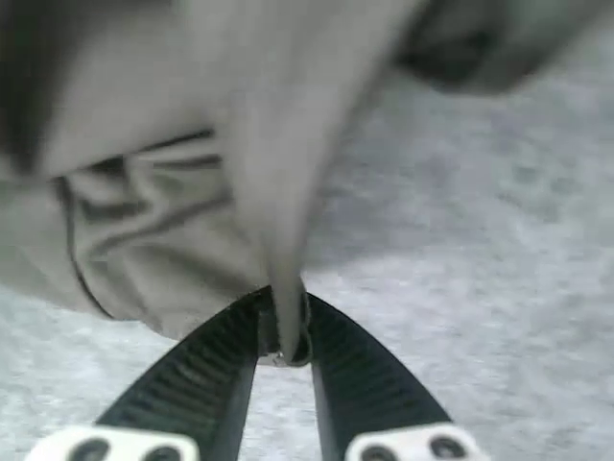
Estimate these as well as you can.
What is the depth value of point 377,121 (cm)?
12.1 centimetres.
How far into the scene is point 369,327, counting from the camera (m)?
0.165 metres.
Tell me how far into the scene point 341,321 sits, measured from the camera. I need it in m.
0.117 metres.
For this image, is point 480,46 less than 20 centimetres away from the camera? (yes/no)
Yes.
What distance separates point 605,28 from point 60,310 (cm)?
19.1 centimetres.
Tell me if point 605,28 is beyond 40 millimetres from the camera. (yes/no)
Yes.
